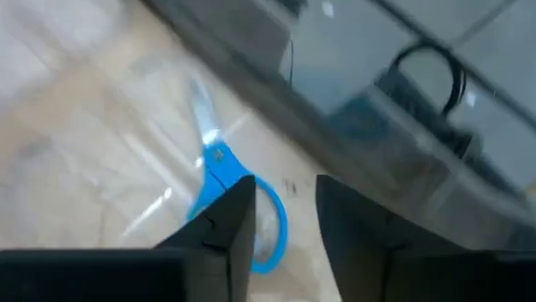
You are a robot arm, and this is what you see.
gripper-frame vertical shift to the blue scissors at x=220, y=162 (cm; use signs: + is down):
2.8
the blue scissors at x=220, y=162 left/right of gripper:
left
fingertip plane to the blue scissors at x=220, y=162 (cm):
7.6
